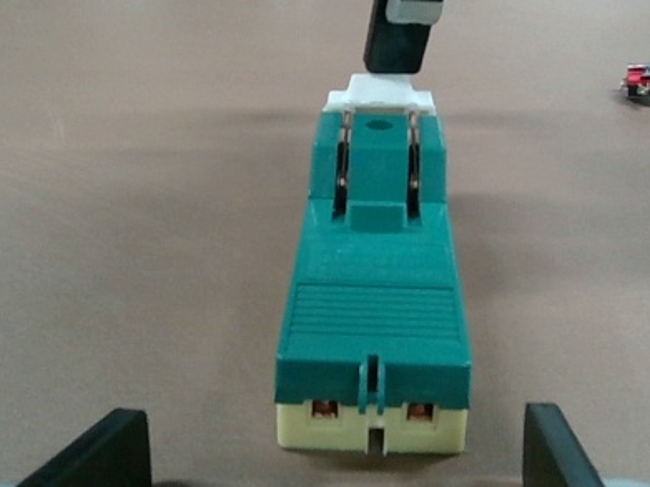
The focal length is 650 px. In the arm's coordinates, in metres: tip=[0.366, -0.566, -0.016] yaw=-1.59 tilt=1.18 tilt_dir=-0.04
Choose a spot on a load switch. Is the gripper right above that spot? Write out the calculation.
Load switch: at (373, 286)
Going straight down, the gripper lands at: (333, 437)
Gap right in the picture: about 0.009 m
Gap up in the picture: about 0.013 m
Picture right, in the arm's axes = (cos(yaw), sin(yaw)) = (cos(-1.59), sin(-1.59)) = (-0.019, -1.000)
Picture up, in the arm's axes = (-sin(yaw), cos(yaw)) = (1.000, -0.019)
Move = gap right * picture right + gap up * picture up = 0.009 * (-0.019, -1.000) + 0.013 * (1.000, -0.019) = (0.013, -0.009) m
New position = tip + move = (0.366, -0.566) + (0.013, -0.009) = (0.379, -0.575) m
Distance to move = sqrt(0.013^2 + (-0.009)^2) = 0.016 m
Lined up (within 0.02 m)? 0.016 < 0.02, so yes
